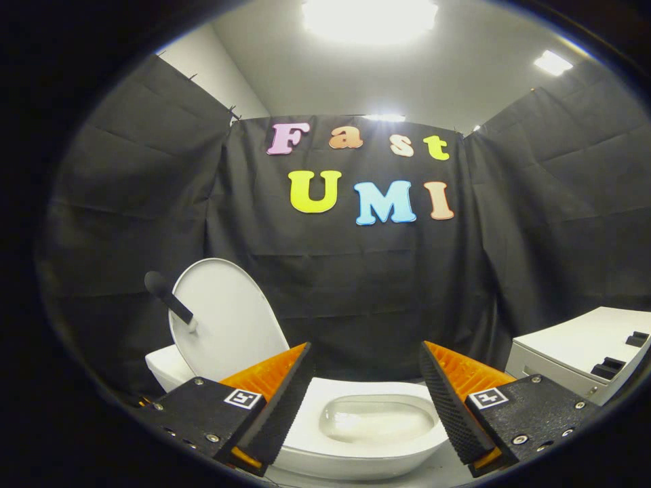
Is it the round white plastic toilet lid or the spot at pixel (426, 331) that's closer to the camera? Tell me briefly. Pretty sure it's the round white plastic toilet lid.
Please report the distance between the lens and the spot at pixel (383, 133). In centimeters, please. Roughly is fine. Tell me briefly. Roughly 135 centimeters from the viewpoint.
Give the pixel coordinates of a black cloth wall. (367, 291)
